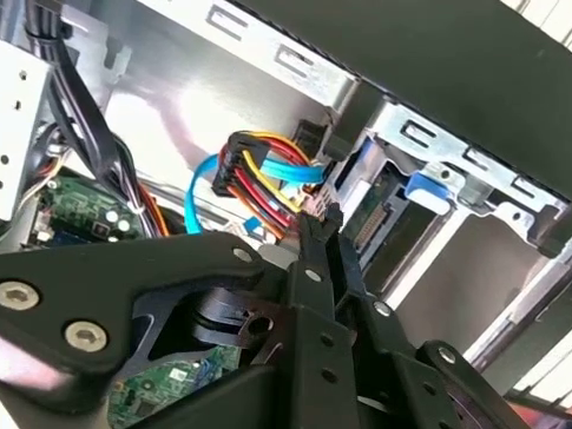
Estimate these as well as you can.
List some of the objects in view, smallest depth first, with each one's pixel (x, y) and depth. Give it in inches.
silver metal bracket: [222, 24], 5.3 in
silver metal bracket: [511, 197], 7.0 in
black cable bundle: [81, 123], 7.5 in
green circuit board: [368, 217], 7.7 in
green circuit board: [74, 210], 12.8 in

